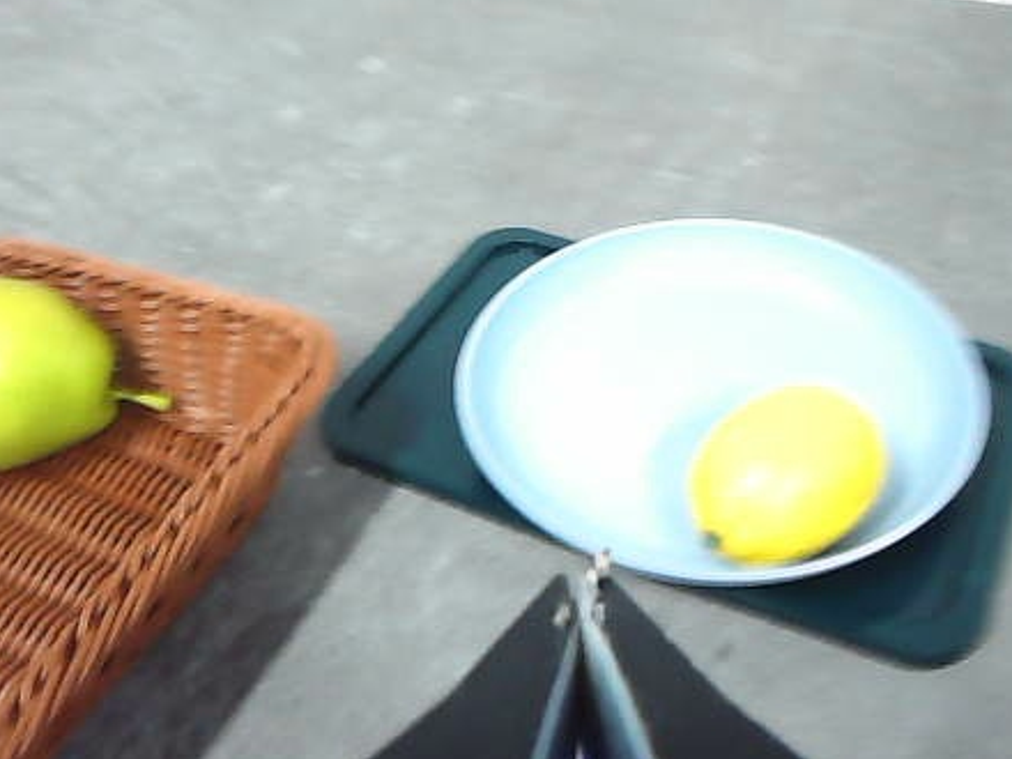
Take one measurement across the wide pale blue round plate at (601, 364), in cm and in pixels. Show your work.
Physical size ≈ 19.5 cm
Opposite edges: (456, 402), (987, 402)
Apparent size = 987 - 456 = 531 px
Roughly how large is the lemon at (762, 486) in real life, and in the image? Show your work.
Physical size ≈ 6.9 cm
Opposite edges: (695, 520), (876, 429)
Apparent size = sqrt((876 - 695)^2 + (520 - 429)^2) = 203 px
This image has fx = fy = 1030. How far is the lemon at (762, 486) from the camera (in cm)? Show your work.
Depth = focal length * physical size / apparent size = 1030 * 6.9 / 203 = 35.0 cm
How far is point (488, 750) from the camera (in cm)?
8.6
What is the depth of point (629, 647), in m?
0.11
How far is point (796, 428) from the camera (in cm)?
34.1
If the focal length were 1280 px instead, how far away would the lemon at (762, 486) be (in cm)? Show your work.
Depth = focal length * physical size / apparent size = 1280 * 6.9 / 203 = 43.5 cm
